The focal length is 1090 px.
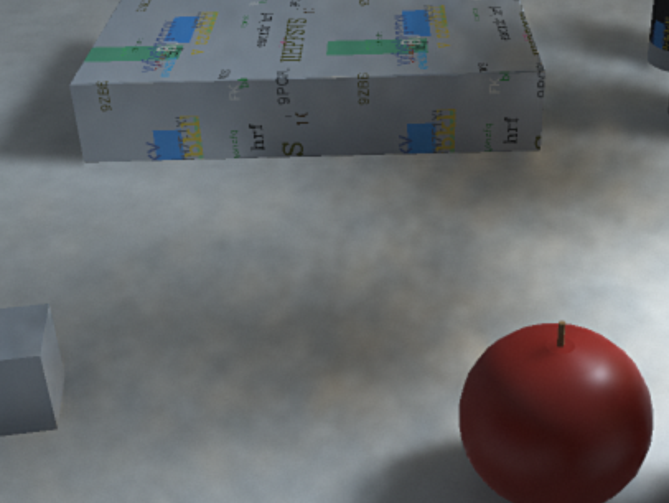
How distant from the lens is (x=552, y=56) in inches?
31.86

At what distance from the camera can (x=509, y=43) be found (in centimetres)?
68.9

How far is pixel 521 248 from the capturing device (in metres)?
0.577

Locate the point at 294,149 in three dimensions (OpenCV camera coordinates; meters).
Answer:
(-0.025, -0.064, 0.680)

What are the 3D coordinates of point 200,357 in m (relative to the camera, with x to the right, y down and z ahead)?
(-0.062, 0.049, 0.507)

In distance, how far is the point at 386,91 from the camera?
658mm

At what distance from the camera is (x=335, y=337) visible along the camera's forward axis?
0.515 meters

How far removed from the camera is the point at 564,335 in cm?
38.6

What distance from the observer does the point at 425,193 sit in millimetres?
634

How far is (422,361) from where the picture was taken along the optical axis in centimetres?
49.5

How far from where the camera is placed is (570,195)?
62.4cm
